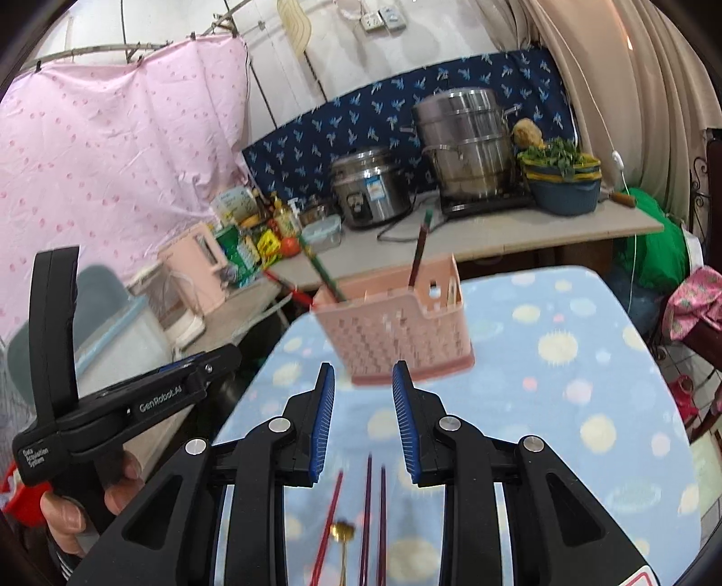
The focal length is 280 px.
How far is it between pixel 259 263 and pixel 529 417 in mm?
1036

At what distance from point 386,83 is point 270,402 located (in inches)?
44.35

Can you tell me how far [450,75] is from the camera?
76.0cm

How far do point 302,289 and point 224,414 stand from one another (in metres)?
0.402

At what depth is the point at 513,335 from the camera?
1.224 ft

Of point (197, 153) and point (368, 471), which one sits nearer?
point (368, 471)

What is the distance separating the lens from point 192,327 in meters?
0.628

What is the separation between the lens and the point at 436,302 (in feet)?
1.226

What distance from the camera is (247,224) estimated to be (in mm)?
1104

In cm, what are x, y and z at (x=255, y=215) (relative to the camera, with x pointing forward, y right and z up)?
(116.5, -49.1, 40.0)

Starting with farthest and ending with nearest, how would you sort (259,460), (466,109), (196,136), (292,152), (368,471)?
(292,152)
(196,136)
(466,109)
(368,471)
(259,460)

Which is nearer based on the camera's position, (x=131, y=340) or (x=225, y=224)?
(x=131, y=340)

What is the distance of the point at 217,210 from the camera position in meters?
1.054

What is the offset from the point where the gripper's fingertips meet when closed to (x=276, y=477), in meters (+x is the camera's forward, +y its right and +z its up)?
(-0.065, -0.025, -0.012)

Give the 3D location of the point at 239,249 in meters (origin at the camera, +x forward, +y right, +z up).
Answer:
(0.861, -0.413, 0.179)

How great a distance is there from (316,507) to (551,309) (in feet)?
1.455

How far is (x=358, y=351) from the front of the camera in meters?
0.374

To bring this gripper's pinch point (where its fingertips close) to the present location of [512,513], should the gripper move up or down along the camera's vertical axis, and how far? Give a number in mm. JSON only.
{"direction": "down", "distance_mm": 22}

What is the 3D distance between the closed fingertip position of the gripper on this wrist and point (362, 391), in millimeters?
288

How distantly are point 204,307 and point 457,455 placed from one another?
82.6cm

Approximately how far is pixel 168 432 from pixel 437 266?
50.7 cm

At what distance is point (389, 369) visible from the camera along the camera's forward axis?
1.243ft

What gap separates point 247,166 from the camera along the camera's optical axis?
117.9cm

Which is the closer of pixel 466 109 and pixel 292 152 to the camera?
pixel 466 109

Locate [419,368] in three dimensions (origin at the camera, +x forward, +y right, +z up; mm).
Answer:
(367, 76, -88)

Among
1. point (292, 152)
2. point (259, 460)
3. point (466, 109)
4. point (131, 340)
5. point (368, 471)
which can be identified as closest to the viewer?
point (259, 460)

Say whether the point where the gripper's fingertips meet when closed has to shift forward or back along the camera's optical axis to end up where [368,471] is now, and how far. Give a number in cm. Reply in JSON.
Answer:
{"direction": "forward", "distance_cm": 15.5}
